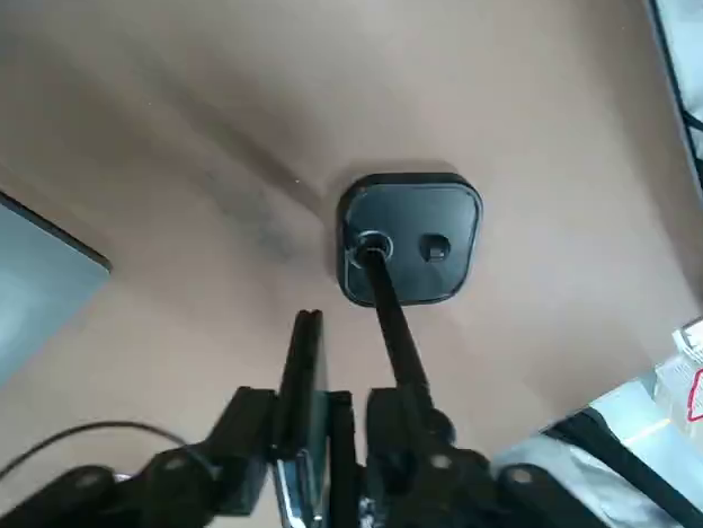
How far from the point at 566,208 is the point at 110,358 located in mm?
451

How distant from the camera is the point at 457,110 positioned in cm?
33.3

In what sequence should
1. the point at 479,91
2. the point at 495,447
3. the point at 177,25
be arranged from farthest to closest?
the point at 495,447
the point at 479,91
the point at 177,25

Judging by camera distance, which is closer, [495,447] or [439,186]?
[439,186]

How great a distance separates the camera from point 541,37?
313 mm

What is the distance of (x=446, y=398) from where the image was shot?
20.84 inches

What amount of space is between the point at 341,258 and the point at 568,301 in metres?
0.264

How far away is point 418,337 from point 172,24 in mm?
350

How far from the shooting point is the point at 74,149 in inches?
12.05

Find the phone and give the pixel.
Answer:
(302, 371)

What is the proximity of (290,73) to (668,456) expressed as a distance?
285.5 cm

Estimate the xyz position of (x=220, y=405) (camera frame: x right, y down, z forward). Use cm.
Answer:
(-14.4, 15.5, 47.4)

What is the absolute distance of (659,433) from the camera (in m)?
2.137

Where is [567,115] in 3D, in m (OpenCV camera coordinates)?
(0.174, -0.119, 0.349)

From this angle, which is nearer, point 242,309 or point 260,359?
point 242,309

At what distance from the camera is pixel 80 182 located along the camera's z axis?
0.319m

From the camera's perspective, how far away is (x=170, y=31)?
27.6 centimetres

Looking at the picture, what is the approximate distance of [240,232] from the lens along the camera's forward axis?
363mm
